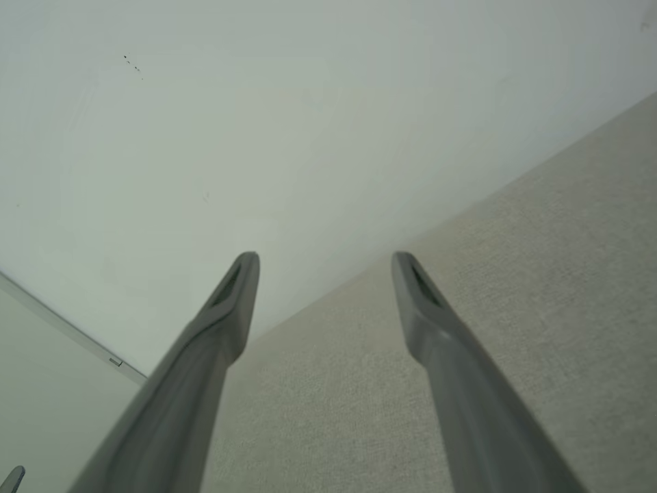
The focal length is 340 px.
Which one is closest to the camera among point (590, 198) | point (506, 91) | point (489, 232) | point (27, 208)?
point (590, 198)

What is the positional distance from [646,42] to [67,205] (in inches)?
43.80

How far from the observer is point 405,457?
234 millimetres

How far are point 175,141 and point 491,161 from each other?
22.70 inches

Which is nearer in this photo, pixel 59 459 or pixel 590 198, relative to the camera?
pixel 590 198

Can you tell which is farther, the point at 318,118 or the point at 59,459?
the point at 59,459

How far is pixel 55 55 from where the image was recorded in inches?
22.46

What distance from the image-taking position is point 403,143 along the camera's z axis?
574mm

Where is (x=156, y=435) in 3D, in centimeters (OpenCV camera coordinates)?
(-3.0, 3.3, 5.6)

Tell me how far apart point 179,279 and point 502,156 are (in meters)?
0.734

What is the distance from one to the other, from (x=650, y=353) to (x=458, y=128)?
0.451 metres

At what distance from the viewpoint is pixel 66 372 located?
858mm

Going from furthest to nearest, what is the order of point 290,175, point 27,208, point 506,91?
point 27,208 > point 290,175 > point 506,91

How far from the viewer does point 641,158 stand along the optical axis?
289 mm

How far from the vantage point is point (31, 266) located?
84.8cm

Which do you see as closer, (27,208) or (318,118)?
(318,118)

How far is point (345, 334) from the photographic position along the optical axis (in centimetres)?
39.5

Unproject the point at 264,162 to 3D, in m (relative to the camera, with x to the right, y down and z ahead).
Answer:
(-0.121, -0.159, 0.626)

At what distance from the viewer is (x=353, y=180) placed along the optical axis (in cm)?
61.8

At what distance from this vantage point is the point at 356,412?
29.3 cm

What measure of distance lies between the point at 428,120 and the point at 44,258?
3.183 feet

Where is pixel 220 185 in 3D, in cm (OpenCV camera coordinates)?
(-21.6, -12.2, 66.1)

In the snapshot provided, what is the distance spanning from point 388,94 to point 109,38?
491 millimetres
